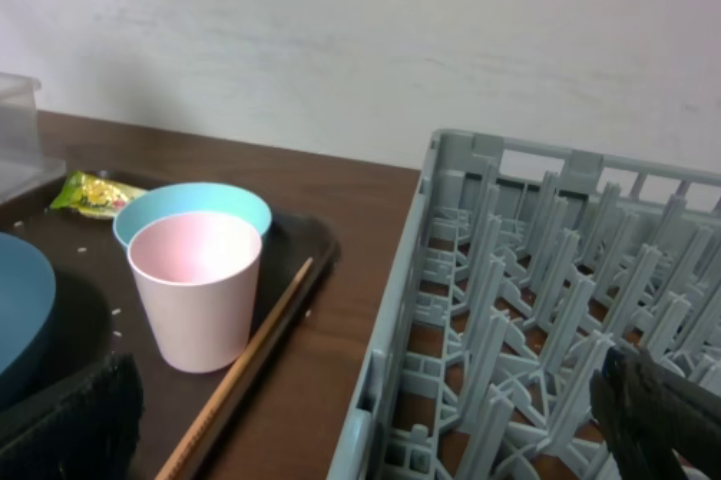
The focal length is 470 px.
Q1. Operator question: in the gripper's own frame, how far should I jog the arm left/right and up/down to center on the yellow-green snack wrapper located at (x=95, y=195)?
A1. The alignment correction needed for the yellow-green snack wrapper located at (x=95, y=195) in the gripper frame is 259 mm left and 93 mm down.

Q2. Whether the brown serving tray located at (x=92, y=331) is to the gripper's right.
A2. No.

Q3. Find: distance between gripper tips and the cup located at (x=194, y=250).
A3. Right now, the cup located at (x=194, y=250) is 235 mm from the gripper tips.

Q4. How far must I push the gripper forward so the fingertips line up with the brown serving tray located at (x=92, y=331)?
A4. The gripper's remaining advance to be level with the brown serving tray located at (x=92, y=331) is 182 mm.

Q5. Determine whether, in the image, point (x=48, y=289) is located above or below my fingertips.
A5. Point (x=48, y=289) appears above the fingertips in the image.

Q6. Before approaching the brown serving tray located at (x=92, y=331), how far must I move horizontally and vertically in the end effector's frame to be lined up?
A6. In the gripper's frame, pointing the fingers straight at the brown serving tray located at (x=92, y=331) calls for a shift of 184 mm left and 129 mm down.

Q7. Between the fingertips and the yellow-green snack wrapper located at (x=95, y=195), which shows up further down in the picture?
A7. In the picture, the fingertips appear further down.

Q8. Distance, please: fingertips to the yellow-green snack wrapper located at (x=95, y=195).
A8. The separation between the fingertips and the yellow-green snack wrapper located at (x=95, y=195) measures 440 mm.

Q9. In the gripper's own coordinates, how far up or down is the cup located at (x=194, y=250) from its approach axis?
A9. The up/down offset of the cup located at (x=194, y=250) from the tool axis, in the end effector's frame, is 73 mm down.

